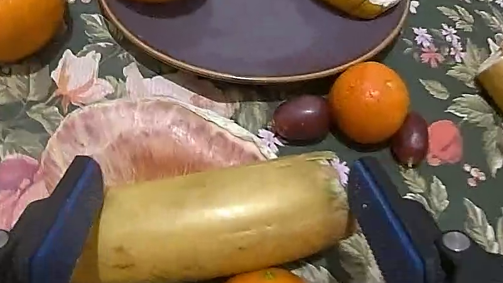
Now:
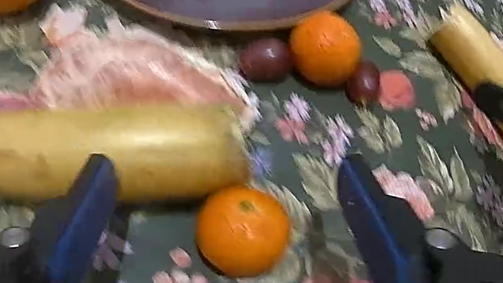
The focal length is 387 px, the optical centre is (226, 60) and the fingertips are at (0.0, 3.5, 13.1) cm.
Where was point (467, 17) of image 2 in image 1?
out of view
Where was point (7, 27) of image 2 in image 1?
[14, 76]
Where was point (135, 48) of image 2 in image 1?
[153, 109]
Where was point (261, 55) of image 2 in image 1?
[297, 111]
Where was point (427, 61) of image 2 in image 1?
[476, 104]
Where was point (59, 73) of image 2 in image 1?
[69, 140]
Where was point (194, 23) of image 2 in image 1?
[221, 74]
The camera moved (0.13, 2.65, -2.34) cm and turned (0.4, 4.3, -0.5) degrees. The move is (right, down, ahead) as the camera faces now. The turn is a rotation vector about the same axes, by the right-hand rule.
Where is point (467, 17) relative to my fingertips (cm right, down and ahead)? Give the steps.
In image 1: out of view, so can't triangulate
Depth ~ 20.7 cm
Right of the camera ~ 15.0 cm
Down from the camera ~ -2.7 cm
From the fingertips = (right, down, depth) - fingertips = (15.0, -2.7, 20.7) - (0.0, 3.5, 13.1) = (15.0, -6.2, 7.6) cm
Between the fingers? no
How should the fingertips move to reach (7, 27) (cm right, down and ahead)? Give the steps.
In image 1: (14, 76)
Lens distortion: too large to triangulate
Depth ~ 19.4 cm
Right of the camera ~ -12.5 cm
Down from the camera ~ -1.9 cm
From the fingertips = (right, down, depth) - fingertips = (-12.5, -1.9, 19.4) - (0.0, 3.5, 13.1) = (-12.5, -5.4, 6.3) cm
Between the fingers? no
